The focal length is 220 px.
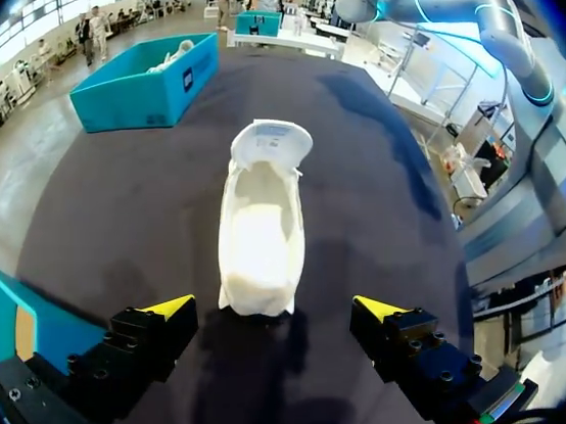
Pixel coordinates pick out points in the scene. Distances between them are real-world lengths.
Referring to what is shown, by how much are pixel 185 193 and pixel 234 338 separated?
23.0 cm

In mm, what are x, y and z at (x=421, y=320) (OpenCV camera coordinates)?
(54, 41, 63)

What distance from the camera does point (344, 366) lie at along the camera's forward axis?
224 mm

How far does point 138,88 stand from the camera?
12.01 inches

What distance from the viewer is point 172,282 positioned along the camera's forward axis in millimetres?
249

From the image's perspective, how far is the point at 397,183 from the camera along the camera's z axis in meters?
0.415

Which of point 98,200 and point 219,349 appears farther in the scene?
point 98,200

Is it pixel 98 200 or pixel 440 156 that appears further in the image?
pixel 440 156

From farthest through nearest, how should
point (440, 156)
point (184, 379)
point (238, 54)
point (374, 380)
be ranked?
1. point (440, 156)
2. point (238, 54)
3. point (374, 380)
4. point (184, 379)

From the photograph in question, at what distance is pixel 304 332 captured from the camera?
245 mm

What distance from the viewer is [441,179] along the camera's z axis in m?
1.731

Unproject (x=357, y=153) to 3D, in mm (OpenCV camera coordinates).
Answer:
(161, -127, 439)

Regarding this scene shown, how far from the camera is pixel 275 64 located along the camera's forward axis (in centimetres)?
65.8

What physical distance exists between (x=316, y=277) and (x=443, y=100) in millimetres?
3597

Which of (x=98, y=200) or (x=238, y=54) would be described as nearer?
(x=98, y=200)

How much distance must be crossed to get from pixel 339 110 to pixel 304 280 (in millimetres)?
461

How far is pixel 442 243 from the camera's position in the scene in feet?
1.161

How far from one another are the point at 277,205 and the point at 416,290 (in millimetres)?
281

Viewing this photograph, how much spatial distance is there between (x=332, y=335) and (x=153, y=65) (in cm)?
92.3

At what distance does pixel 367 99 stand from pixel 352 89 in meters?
0.069

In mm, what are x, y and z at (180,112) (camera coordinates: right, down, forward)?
(-230, -227, 414)

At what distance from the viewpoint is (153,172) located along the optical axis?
336mm

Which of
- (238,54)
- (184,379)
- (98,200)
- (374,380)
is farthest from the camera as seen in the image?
(238,54)
